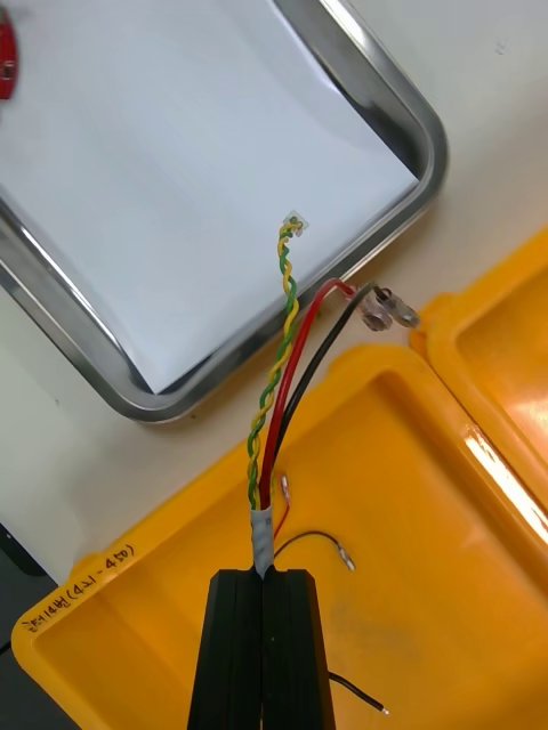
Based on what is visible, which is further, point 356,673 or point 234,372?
point 356,673

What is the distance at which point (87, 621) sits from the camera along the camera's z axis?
317mm

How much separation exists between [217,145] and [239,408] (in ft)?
0.56

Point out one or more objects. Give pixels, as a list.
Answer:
- cable (277,367)

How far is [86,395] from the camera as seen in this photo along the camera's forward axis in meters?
0.32

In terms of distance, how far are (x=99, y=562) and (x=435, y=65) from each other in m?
0.36

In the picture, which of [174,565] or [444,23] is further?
[174,565]

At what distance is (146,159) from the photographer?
0.943 ft

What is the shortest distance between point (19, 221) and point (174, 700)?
362mm

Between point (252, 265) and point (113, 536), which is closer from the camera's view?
point (252, 265)

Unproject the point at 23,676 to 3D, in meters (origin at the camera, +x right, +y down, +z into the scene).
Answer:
(-0.192, 0.250, 0.356)

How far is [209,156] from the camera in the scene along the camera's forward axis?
11.21 inches

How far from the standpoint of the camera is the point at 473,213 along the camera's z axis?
283 millimetres

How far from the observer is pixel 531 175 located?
277mm

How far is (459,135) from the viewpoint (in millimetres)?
277

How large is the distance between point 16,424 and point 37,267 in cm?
11.6

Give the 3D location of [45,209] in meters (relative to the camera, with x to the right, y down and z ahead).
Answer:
(-0.145, -0.103, 0.297)

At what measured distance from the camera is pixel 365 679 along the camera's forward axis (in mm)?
335
